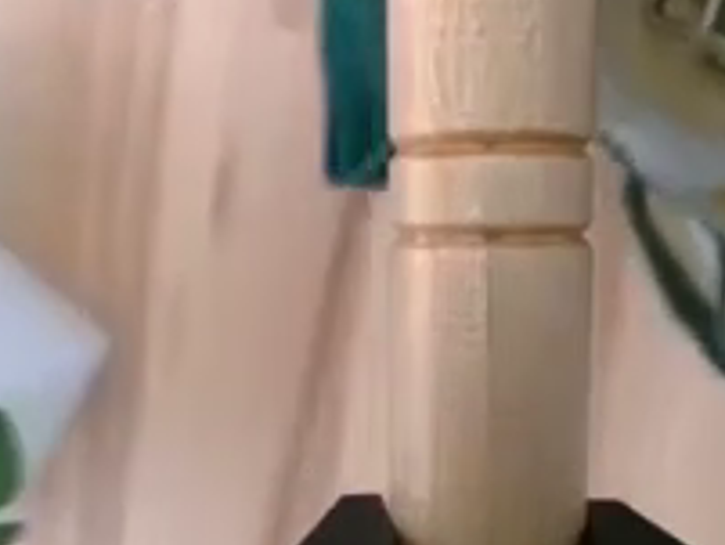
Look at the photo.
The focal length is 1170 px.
- Give the depth of the spot at (239, 178) relative to the camera. In centimetres, please. Round it.
= 33
- What's the distance from my viewpoint to the spot at (30, 362) in centimetres? Round it.
= 32
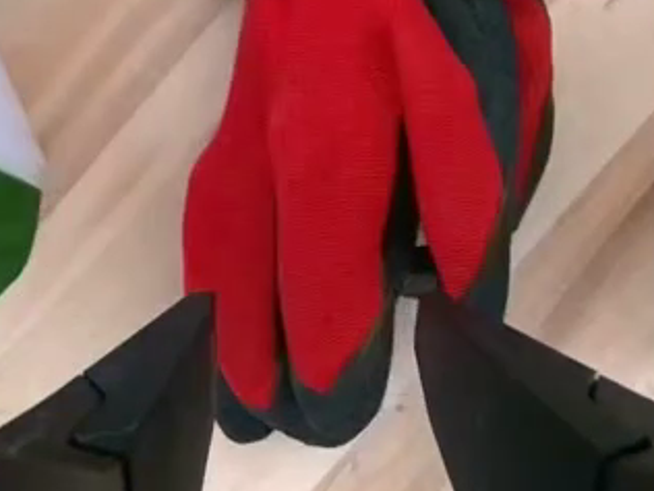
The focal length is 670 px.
- Give the depth of the spot at (315, 305) relative to the camera. In centimetres, please. Round it.
= 14
- What's the distance from my viewpoint to the red gloves at (363, 123) in centimetres? Round it.
= 14
